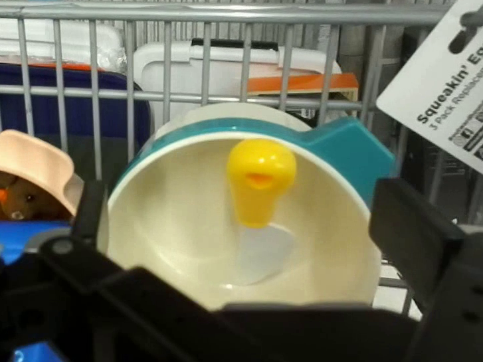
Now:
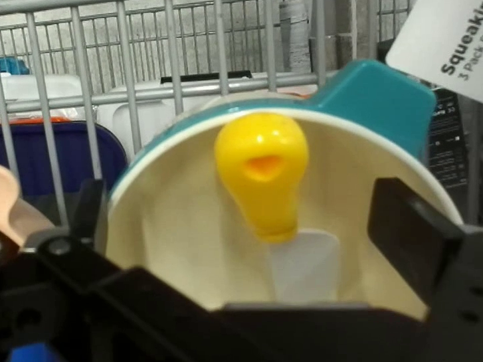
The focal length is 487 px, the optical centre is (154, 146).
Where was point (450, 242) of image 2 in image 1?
on the gripper
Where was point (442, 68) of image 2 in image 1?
[418, 117]
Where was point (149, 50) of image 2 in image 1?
[185, 4]
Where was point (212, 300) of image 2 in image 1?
[208, 266]
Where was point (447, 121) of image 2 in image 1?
hidden
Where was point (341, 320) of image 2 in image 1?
on the gripper
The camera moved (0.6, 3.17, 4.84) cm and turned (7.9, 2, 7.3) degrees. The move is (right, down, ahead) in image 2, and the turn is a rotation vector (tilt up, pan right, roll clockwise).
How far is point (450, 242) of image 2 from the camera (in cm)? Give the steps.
In image 1: it moves with the camera, so can't triangulate
Depth by eye ≈ 12.3 cm
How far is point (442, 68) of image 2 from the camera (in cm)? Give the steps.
In image 1: (418, 117)
Lens distortion: small
Corrected for the turn = (418, 117) rotated by (-7.9, -2, -7.3) degrees = (394, 152)
Shift in y = 152 − 68 = 84 px
Pixels from centre = 152 − 146 = 6 px
Depth = (focal length × move down − pixels from centre × move ahead) ÷ shift = (487 × 3.17 − 6 × 4.84) ÷ 84 = (1543.79 − 29.04) ÷ 84 = 1514.75 ÷ 84 = 18.0 cm
